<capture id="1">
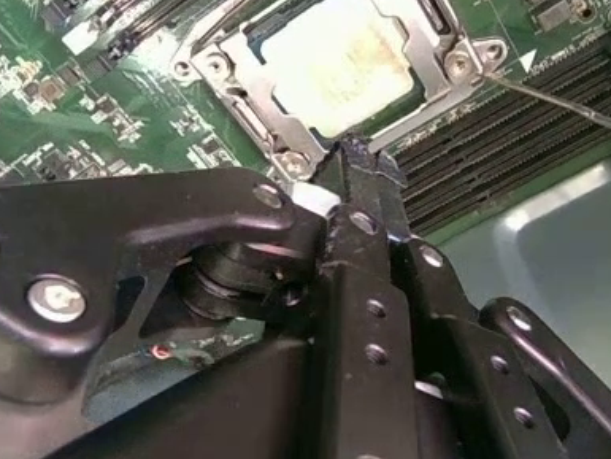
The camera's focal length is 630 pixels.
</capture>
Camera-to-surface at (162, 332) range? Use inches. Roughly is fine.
4
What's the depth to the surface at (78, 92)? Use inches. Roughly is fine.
9
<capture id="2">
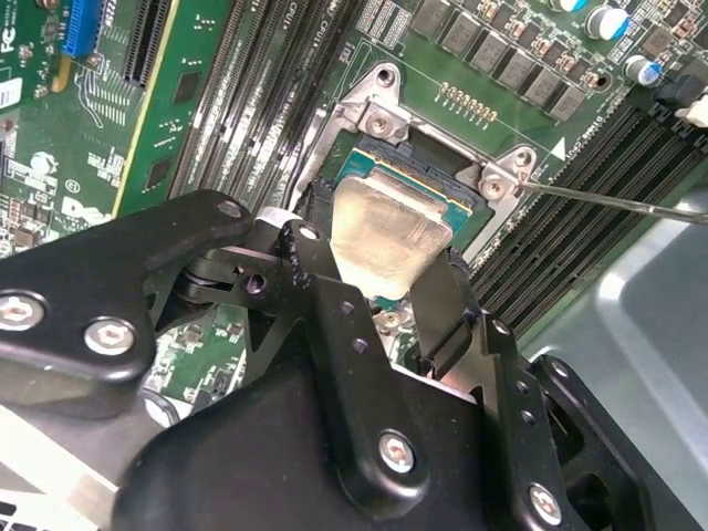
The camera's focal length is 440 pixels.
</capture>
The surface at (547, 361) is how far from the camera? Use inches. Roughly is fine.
4
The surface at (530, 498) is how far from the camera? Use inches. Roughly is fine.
3
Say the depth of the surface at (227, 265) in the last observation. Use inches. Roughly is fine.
4
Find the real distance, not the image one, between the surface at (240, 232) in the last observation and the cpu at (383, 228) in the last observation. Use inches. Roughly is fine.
2
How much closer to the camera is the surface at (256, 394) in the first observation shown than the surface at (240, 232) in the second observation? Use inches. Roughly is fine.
1
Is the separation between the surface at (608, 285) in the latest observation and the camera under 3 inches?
Nope.
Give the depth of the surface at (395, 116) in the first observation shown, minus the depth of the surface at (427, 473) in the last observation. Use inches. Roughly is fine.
7
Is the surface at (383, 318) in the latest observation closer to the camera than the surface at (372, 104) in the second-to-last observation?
Yep.
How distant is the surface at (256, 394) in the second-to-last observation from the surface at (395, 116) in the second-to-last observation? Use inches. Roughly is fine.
7
